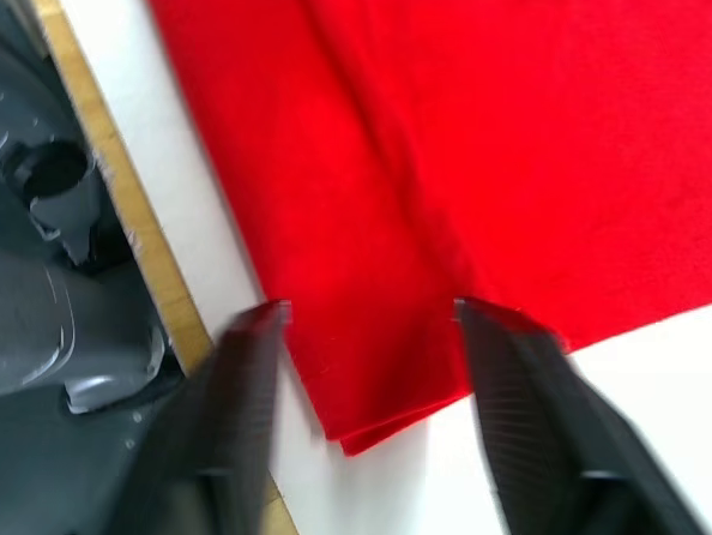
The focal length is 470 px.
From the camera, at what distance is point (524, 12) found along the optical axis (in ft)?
0.47

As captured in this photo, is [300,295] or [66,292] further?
[66,292]

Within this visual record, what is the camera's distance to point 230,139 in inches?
5.10

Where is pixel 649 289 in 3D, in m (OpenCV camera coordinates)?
(0.081, 0.006, 0.130)

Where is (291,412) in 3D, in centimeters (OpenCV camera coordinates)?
(-1.5, 3.4, 11.0)

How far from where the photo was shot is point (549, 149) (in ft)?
0.44

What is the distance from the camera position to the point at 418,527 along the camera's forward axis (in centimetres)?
10.9

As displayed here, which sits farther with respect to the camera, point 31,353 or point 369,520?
point 31,353

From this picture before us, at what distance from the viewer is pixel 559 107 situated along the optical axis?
13.8 centimetres

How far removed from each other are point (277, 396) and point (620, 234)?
0.336 ft

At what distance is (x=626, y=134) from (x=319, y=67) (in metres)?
0.09

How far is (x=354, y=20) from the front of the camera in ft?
0.43

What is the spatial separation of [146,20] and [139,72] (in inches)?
0.71

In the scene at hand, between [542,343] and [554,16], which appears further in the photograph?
[554,16]

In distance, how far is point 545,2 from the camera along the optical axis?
0.482 feet

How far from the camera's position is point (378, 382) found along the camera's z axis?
0.362 feet

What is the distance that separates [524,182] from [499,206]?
0.44 inches

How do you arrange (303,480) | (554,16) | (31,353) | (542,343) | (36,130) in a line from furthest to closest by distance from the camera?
(36,130) > (31,353) > (554,16) > (303,480) > (542,343)

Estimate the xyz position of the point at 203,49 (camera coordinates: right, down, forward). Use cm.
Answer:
(-4.5, -6.5, 13.7)

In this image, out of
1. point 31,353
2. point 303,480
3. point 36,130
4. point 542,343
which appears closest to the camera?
point 542,343

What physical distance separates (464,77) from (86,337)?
34.6 centimetres

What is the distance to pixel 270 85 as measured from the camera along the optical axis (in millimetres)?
128

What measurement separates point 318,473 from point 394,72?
0.11m
